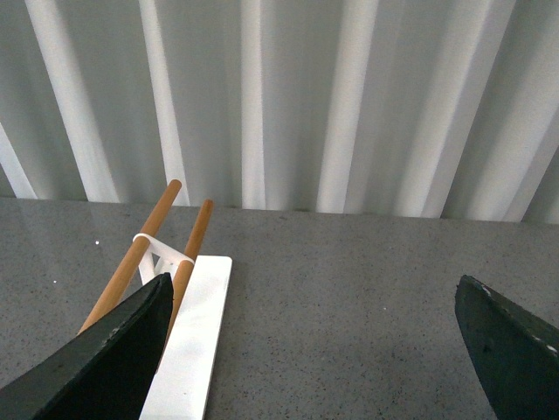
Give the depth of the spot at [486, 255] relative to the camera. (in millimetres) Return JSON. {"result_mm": 576}
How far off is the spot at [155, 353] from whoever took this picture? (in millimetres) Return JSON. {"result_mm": 89}
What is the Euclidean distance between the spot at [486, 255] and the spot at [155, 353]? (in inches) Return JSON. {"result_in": 24.3}
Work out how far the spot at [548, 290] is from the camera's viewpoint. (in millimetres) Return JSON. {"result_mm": 507}
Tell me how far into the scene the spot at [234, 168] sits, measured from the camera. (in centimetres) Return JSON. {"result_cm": 65.5}
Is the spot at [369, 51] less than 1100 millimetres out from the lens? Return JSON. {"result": true}
